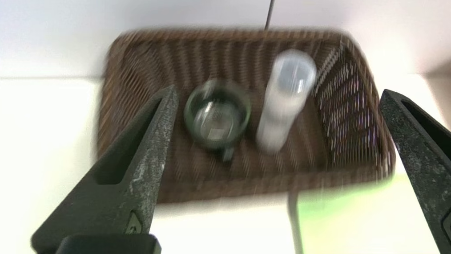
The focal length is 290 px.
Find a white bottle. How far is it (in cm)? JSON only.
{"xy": [294, 72], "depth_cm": 25.3}
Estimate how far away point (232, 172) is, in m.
0.363
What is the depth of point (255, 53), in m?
0.372
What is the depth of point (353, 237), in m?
0.346
